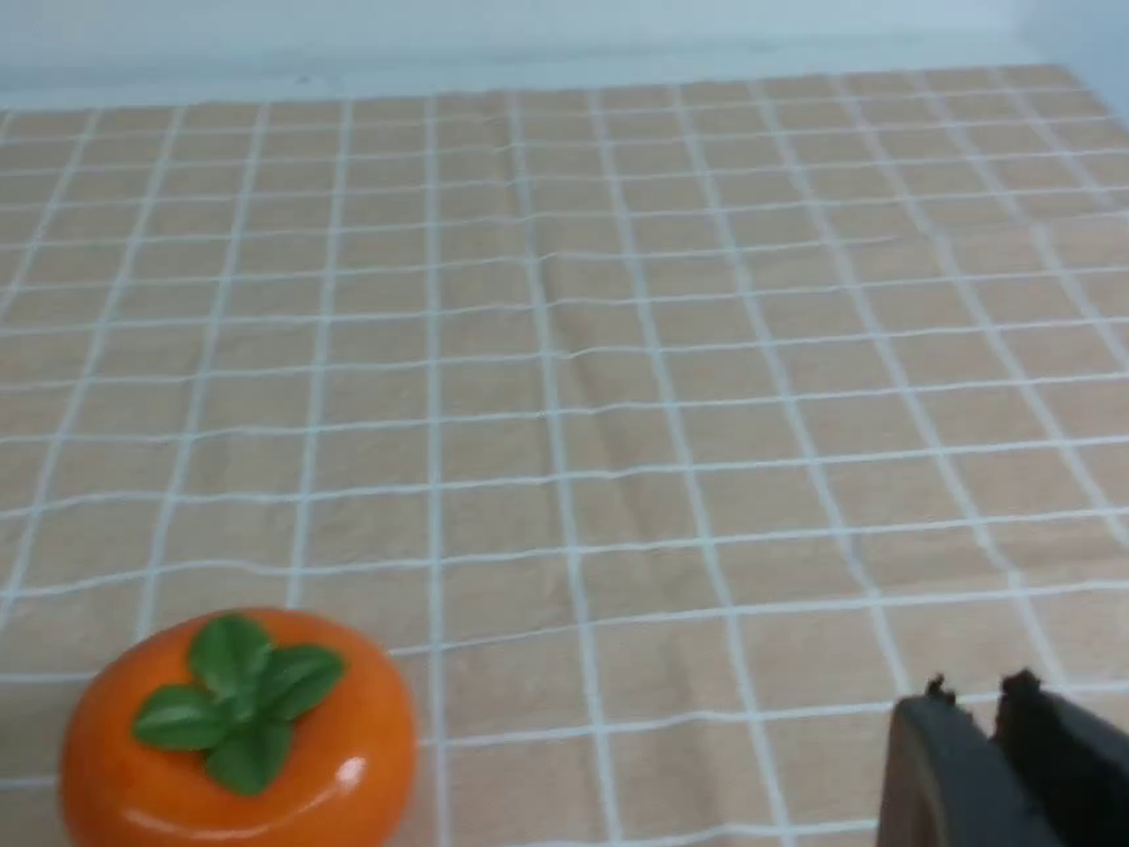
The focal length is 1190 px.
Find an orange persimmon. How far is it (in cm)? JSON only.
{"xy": [235, 779], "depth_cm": 27.7}
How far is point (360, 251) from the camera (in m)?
0.562
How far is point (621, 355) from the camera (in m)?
0.495
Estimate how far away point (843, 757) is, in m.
0.343
